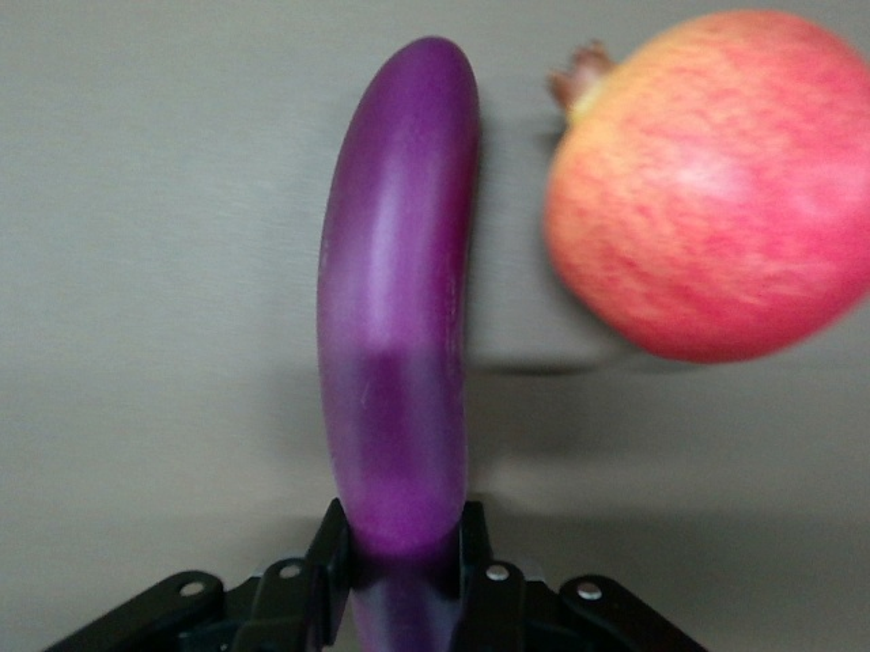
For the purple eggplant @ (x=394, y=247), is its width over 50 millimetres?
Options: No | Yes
No
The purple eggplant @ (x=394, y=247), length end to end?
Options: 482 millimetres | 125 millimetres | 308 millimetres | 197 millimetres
125 millimetres
